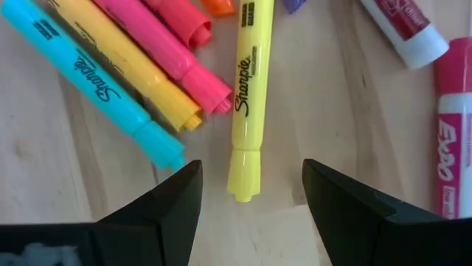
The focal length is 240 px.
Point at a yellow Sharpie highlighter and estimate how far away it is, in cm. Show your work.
Location: (259, 30)
Opposite edges: (234, 99), (266, 101)
Size in pixels = sqrt((266 - 234)^2 + (101 - 99)^2) = 32 px
Actual size: about 1.6 cm
Distance = focal length * actual size / size in pixels = 240 * 1.6 / 32 = 12.0 cm
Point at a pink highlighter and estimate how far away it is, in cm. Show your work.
Location: (123, 12)
Opposite edges: (155, 61), (176, 40)
Size in pixels = sqrt((176 - 155)^2 + (61 - 40)^2) = 30 px
Actual size: about 1.6 cm
Distance = focal length * actual size / size in pixels = 240 * 1.6 / 30 = 12.8 cm
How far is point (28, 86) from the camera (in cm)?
13.9
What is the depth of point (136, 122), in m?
0.12
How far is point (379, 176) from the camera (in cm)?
13.7
